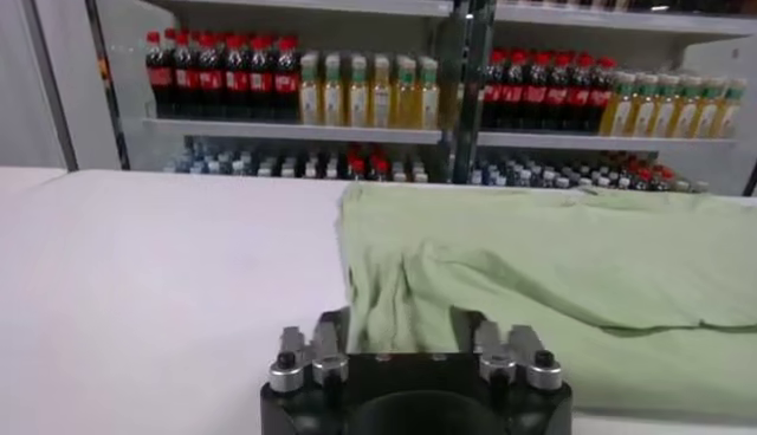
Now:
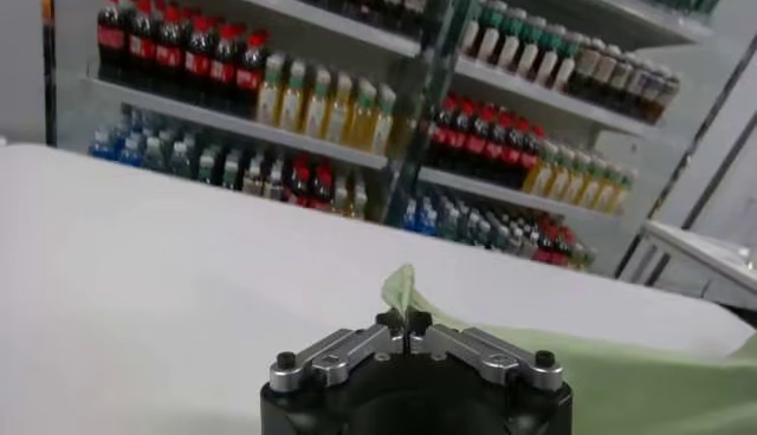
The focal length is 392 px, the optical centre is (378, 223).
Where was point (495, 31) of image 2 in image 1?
out of view
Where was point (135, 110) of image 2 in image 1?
[196, 142]
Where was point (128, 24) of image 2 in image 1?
[172, 60]
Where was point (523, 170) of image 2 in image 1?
[596, 111]
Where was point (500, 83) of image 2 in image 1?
[551, 19]
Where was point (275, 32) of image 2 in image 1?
[305, 33]
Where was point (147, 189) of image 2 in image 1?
[192, 193]
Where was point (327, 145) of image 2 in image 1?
[376, 132]
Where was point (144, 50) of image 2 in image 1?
[189, 80]
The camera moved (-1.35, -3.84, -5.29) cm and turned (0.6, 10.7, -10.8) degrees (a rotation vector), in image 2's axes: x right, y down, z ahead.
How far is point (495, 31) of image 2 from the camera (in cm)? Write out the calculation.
Same point in image 1: out of view, so can't triangulate
Depth ≈ 121.2 cm
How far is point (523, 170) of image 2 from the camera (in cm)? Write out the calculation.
Same point in image 1: (596, 111)
Lens distortion: small
Corrected for the turn = (596, 111) rotated by (-0.6, -10.7, 10.8) degrees = (523, 157)
Parallax in y = 157 - 170 = -13 px
Pixels from centre = 157 - 223 = -66 px
Depth = (focal length * move down - pixels from centre * move ahead) / parallax = (392 * (-3.84) - (-66) * (-5.29)) / (-13) = (-1505.28 - 349.14) / (-13) = -1854.42 / (-13) = 142.6 cm
